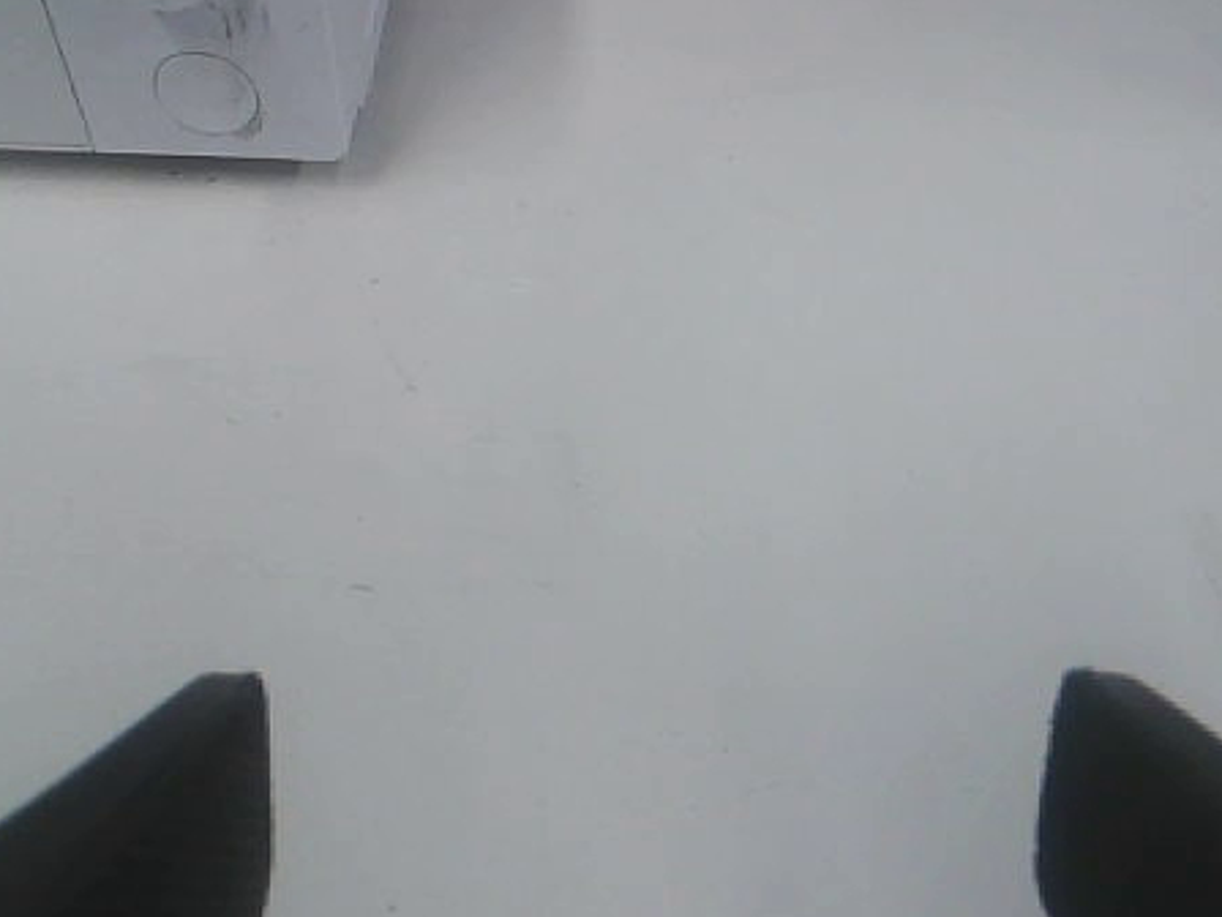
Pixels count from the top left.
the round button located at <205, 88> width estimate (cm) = 3.5
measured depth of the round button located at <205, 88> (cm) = 48.6
